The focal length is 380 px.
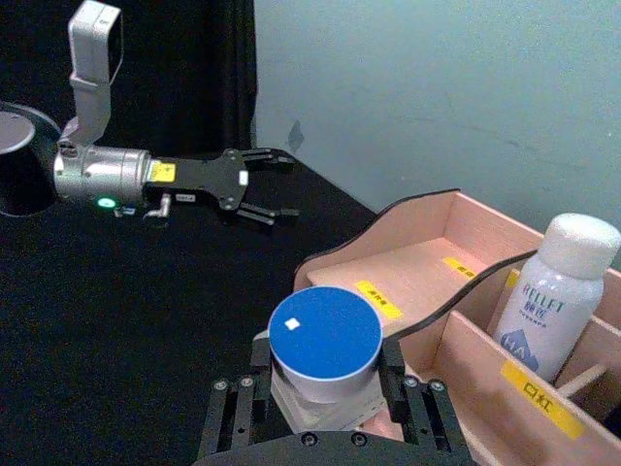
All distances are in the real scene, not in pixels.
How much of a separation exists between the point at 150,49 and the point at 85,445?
0.801m

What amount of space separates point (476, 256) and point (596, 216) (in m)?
0.117

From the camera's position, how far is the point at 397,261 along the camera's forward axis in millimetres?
369

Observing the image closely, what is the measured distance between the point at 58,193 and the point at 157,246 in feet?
0.562

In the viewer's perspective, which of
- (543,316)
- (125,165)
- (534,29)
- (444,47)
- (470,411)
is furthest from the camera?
(444,47)

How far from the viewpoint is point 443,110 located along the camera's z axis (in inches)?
19.43

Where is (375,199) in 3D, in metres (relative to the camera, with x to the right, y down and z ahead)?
(0.115, -0.058, 0.658)

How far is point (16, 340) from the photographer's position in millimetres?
355

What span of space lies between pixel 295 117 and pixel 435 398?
30.55 inches

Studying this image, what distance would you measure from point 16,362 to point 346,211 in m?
0.475

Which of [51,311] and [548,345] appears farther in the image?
[51,311]

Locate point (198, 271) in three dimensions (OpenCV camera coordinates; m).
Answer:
(-0.134, 0.047, 0.469)

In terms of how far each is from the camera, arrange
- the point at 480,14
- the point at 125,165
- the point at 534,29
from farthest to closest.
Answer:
1. the point at 480,14
2. the point at 534,29
3. the point at 125,165

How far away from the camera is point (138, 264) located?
0.471 metres

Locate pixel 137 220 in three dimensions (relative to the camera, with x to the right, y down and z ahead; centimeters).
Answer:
(-25.2, -1.8, 56.2)

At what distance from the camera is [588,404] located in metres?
0.257

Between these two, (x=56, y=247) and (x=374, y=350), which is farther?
(x=56, y=247)

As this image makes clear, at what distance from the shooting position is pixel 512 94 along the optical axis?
0.411 metres

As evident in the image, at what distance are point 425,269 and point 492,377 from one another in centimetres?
12.5

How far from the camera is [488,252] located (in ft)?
1.215

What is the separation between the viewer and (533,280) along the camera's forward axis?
0.231 meters

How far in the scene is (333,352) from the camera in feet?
0.483
